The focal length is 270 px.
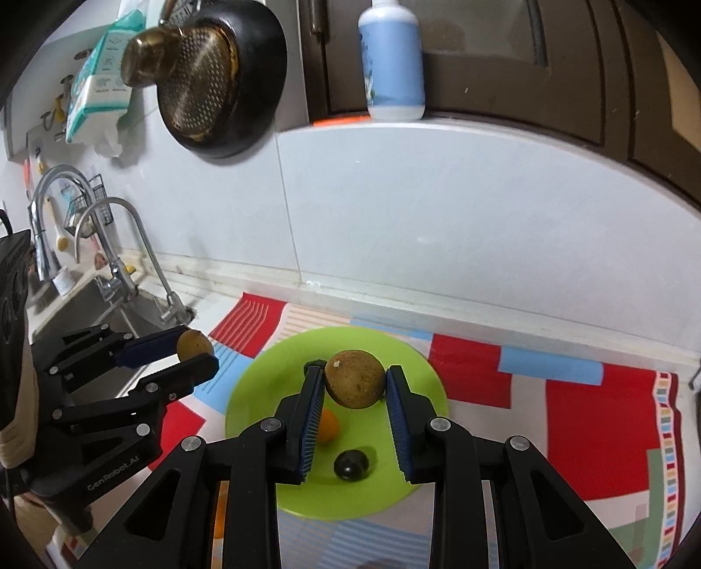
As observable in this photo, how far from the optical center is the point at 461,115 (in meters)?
0.224

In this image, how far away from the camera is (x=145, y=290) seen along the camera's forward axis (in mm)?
496

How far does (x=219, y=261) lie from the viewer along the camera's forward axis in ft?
1.375

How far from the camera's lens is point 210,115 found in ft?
0.690

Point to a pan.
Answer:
[219, 79]

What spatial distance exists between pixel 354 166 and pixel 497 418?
29.4cm

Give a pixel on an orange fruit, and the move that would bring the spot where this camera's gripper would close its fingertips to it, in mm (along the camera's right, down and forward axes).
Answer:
(327, 427), offset (-24, 73, 86)

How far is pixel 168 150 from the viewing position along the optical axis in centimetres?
30.9

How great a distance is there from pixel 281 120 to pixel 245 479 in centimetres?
31.8

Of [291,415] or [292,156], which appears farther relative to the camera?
[292,156]

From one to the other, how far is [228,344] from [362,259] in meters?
0.210

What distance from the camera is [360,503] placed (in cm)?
16.9

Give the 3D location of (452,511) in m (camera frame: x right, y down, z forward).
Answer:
(0.022, 0.047, 0.043)

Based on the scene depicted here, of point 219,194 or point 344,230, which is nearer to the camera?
point 344,230

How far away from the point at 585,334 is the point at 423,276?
22.2 centimetres

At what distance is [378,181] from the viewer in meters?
0.247

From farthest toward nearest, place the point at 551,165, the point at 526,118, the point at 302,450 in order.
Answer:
1. the point at 526,118
2. the point at 551,165
3. the point at 302,450

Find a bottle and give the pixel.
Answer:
(392, 61)

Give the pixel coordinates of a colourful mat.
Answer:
[592, 416]

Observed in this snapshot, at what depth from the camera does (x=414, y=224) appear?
0.261 metres

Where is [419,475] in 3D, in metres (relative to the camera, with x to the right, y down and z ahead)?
(0.019, 0.050, 0.064)
